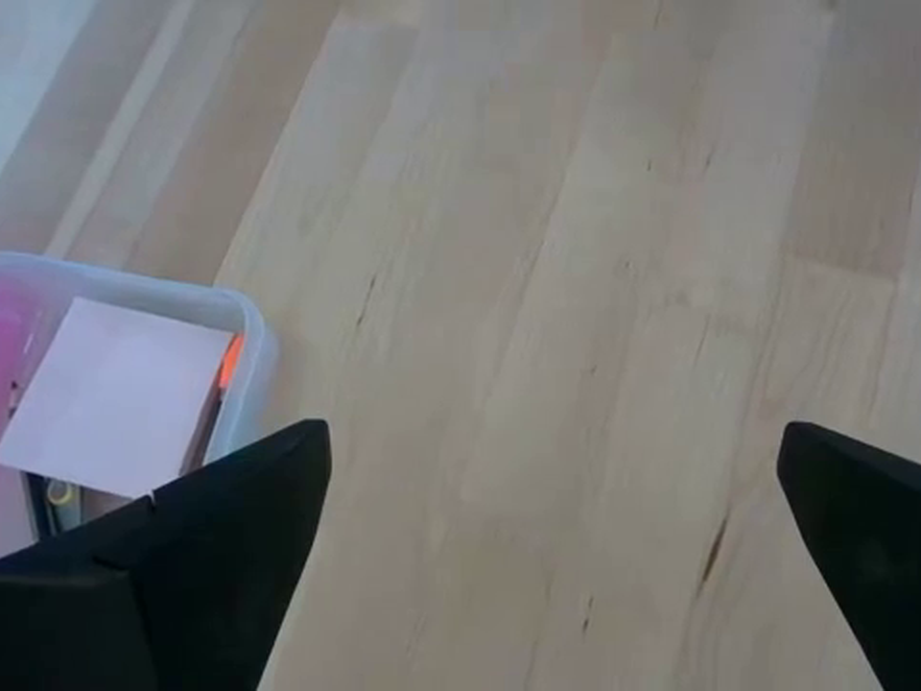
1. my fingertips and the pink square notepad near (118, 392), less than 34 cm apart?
yes
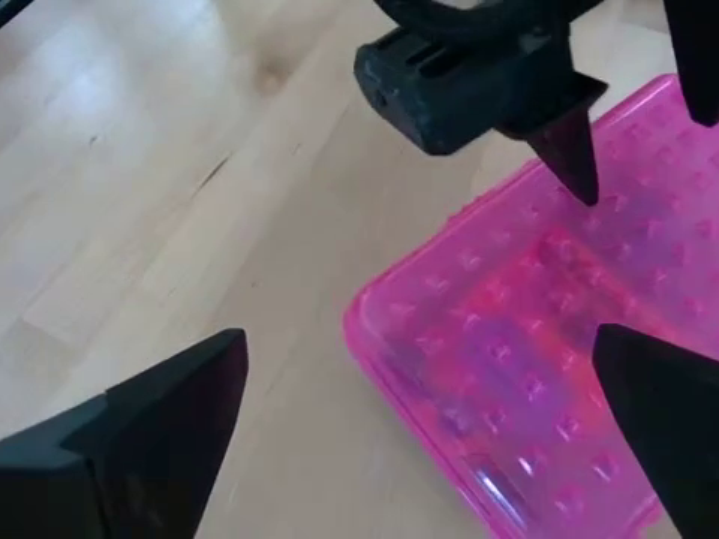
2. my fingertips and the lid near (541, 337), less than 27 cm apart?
yes
